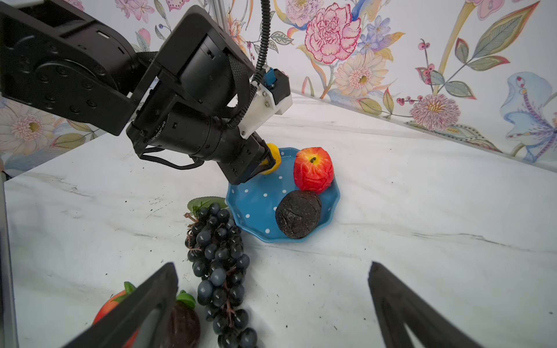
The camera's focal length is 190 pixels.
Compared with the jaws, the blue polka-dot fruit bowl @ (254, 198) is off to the left.
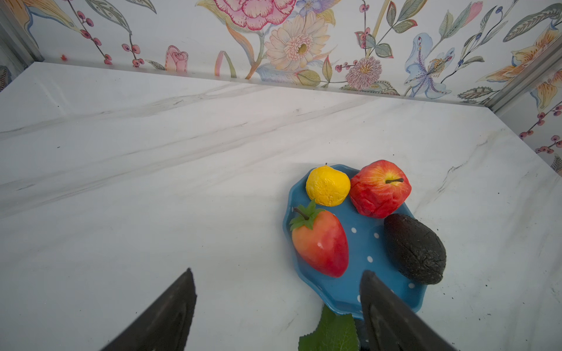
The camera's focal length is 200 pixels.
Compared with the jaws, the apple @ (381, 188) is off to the right.
